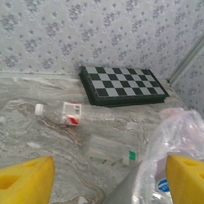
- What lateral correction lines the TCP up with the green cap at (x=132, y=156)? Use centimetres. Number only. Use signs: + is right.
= 6.3
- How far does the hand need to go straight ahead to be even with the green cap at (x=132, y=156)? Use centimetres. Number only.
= 27.1
